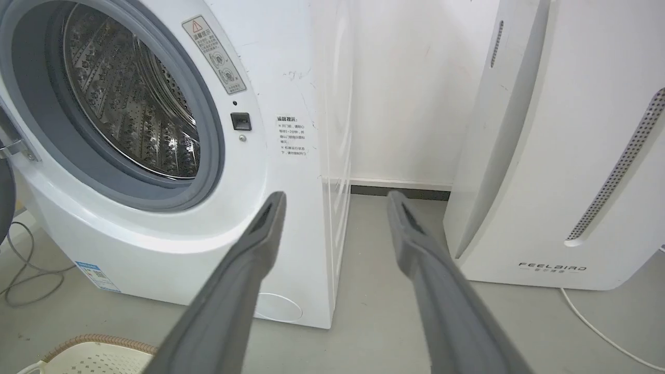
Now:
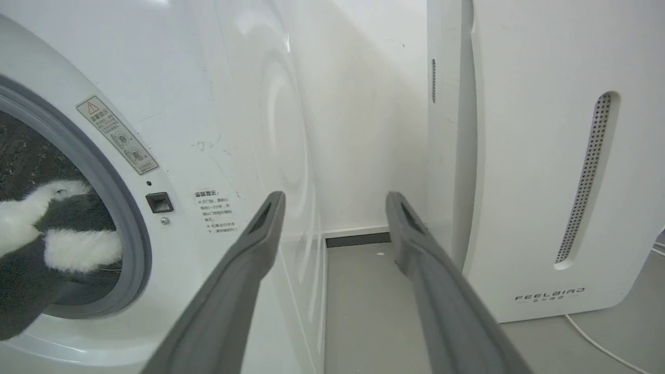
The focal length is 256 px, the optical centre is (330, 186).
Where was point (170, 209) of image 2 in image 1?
[249, 128]
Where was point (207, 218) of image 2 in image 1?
[282, 140]
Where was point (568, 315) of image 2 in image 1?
[563, 289]
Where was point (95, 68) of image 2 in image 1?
out of view
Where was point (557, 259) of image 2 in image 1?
[568, 237]
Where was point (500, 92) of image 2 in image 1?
[563, 67]
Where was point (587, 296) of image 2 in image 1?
[586, 276]
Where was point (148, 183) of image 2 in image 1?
[234, 102]
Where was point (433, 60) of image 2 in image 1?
[502, 22]
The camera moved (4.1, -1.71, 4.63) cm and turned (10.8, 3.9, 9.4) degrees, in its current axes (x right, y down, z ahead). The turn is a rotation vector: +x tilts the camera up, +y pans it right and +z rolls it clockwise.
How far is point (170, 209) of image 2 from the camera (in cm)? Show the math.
In image 1: (249, 128)
Lens distortion: small
With the camera's turn undone = (249, 128) rotated by (-10.8, -3.9, -9.4) degrees = (227, 192)
Shift in x = 227 − 170 = 57 px
Pixels from centre = 227 − 330 = -103 px
Depth = (focal length × move right − pixels from centre × move ahead) ÷ shift = (256 × 4.1 − (-103) × 4.63) ÷ 57 = (1049.6 − (-476.89)) ÷ 57 = 1526.49 ÷ 57 = 26.8 cm
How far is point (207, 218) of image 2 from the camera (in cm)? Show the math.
In image 1: (282, 140)
Lens distortion: small
With the camera's turn undone = (282, 140) rotated by (-10.8, -3.9, -9.4) degrees = (261, 198)
Shift in x = 261 − 207 = 54 px
Pixels from centre = 261 − 330 = -69 px
Depth = (focal length × move right − pixels from centre × move ahead) ÷ shift = (256 × 4.1 − (-69) × 4.63) ÷ 54 = (1049.6 − (-319.47)) ÷ 54 = 1369.07 ÷ 54 = 25.4 cm
